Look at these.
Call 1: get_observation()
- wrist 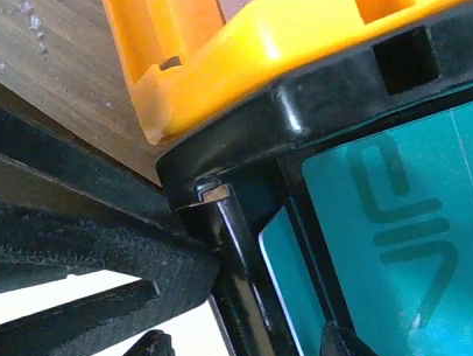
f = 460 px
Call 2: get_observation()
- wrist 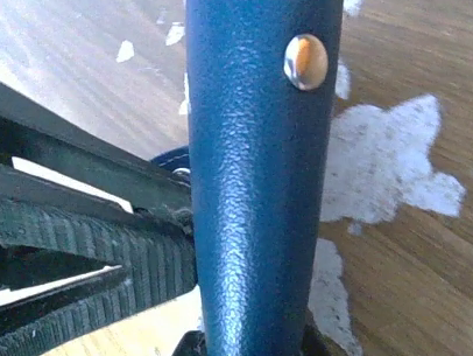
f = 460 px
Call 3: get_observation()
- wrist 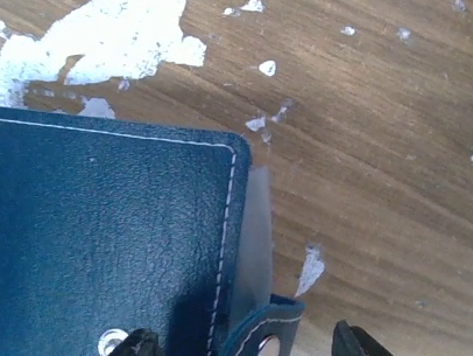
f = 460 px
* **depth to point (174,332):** 3.9 inches
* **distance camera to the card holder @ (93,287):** 4.1 inches
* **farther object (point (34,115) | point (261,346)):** point (34,115)
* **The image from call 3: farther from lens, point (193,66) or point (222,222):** point (193,66)
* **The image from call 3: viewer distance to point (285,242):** 5.1 inches
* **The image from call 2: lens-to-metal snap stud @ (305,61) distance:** 2.2 inches
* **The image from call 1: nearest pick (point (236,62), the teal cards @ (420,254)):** point (236,62)
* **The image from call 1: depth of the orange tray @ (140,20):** 4.3 inches
